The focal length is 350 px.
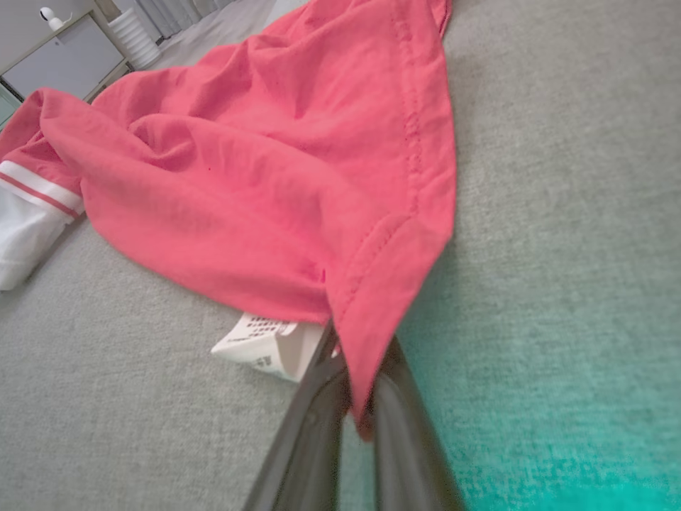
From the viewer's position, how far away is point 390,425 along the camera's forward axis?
0.201 ft

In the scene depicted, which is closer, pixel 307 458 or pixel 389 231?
pixel 307 458

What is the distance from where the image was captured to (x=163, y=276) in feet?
0.501

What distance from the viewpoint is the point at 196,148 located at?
0.185 m

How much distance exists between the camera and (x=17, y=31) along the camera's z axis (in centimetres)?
216.7

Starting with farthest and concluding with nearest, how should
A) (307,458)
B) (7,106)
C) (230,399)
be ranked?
(7,106)
(230,399)
(307,458)

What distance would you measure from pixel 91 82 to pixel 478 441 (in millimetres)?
2984

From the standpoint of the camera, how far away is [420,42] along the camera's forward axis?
140 millimetres

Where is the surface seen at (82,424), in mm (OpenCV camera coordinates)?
(-97, 63, 127)

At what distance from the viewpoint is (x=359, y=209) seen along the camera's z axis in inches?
4.20

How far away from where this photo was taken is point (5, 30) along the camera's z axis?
6.896 ft

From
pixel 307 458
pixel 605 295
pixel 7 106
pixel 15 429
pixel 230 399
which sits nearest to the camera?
pixel 307 458

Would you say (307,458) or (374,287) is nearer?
(307,458)

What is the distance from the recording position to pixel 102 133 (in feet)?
0.689

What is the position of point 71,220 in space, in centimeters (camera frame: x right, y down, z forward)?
(-17.1, -2.2, 22.7)

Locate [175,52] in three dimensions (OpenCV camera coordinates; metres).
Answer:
(-1.274, -1.570, 2.836)

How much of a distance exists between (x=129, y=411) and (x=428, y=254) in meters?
0.116

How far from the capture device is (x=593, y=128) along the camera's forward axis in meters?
0.107

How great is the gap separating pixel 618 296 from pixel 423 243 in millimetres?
47

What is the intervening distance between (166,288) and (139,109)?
0.191 meters

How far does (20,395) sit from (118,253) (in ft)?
0.253

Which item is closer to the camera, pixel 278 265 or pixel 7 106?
pixel 278 265

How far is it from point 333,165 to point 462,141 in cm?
4.9
